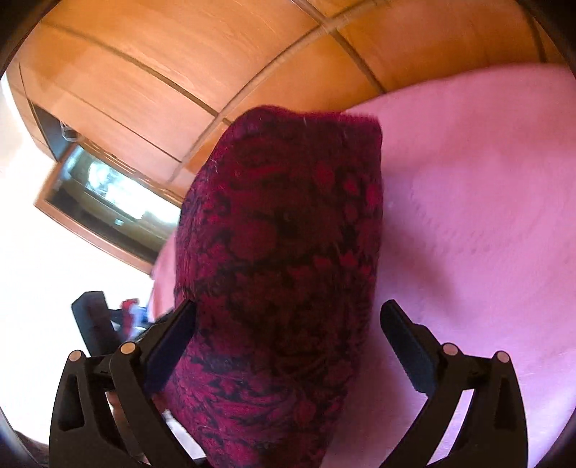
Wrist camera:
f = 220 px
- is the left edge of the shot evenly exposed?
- no, part of the left side is blown out to white.
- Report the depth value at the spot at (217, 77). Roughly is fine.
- 376 millimeters.
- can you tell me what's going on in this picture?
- a black gripper is close to a bunched-up dark red and black piece of cloth, with a smooth pink surface and brownish-orange panels behind it.
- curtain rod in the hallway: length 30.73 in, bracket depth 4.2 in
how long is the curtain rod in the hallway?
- 30.73 in
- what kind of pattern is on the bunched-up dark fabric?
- floral
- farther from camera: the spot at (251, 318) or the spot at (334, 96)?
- The spot at (334, 96).
